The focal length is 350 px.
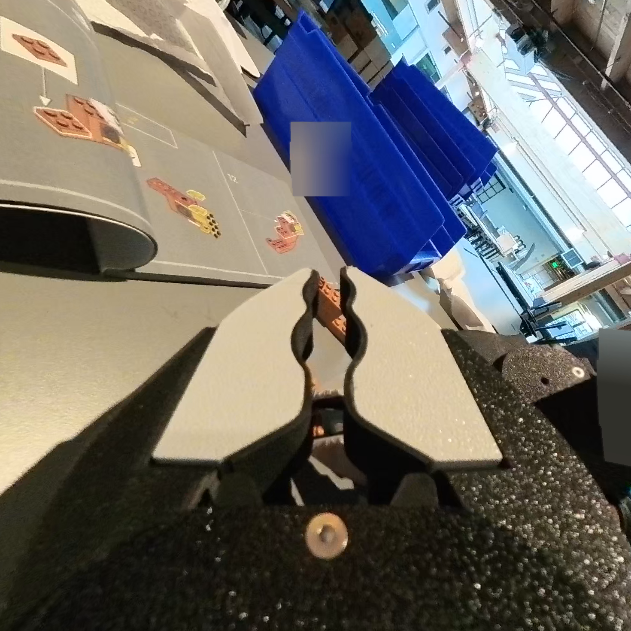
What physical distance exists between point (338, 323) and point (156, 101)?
21.0 cm

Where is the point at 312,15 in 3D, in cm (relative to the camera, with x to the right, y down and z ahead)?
(-1.3, -183.4, 202.5)

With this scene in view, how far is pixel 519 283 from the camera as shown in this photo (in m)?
4.818

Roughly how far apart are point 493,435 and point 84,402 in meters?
0.126

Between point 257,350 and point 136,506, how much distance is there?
1.54 inches

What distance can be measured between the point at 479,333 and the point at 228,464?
6.68 inches

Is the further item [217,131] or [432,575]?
[217,131]

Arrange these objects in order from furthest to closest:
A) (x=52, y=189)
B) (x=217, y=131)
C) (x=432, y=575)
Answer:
(x=217, y=131) → (x=52, y=189) → (x=432, y=575)

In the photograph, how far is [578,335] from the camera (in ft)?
15.086

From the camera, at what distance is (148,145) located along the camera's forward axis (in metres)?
0.210

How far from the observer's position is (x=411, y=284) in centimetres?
50.8

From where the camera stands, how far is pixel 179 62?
12.24 inches

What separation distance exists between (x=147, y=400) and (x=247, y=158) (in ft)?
0.955

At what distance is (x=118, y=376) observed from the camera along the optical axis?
136mm

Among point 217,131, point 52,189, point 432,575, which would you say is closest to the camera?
point 432,575

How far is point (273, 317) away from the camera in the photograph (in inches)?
3.91

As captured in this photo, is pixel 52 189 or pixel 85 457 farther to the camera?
pixel 52 189

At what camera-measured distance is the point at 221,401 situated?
2.97 inches

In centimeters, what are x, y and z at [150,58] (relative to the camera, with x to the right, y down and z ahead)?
(-13.3, -20.9, 27.7)

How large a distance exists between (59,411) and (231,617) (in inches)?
4.02

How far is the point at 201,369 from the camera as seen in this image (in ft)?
0.272

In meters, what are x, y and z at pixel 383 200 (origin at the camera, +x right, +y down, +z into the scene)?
(0.071, -0.119, 0.348)
